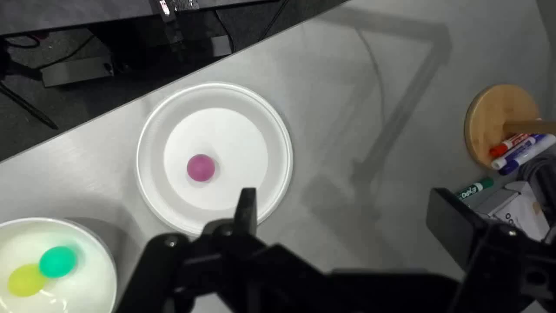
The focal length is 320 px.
**Would moving the purple ball at (201, 163) a bit to the left, as the camera sees it, bring it sideways closer to the teal-green ball at (58, 259)?**
yes

**To slide the teal-green ball at (58, 259) to the horizontal centre of the photo, which way should it move, left or right?**
right

